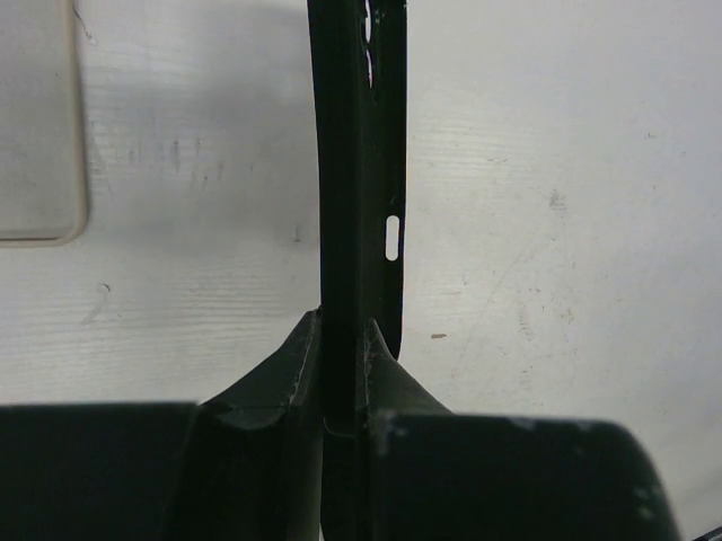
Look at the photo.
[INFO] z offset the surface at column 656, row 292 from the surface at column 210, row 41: 0.195 meters.
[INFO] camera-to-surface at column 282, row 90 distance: 0.218 meters.
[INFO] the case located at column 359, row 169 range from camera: 0.118 meters.
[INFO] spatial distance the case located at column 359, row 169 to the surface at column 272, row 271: 0.134 meters.
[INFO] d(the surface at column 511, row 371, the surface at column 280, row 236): 0.215 meters.
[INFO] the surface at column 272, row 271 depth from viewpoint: 0.242 meters.
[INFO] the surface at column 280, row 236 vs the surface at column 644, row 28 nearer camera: The surface at column 280, row 236.
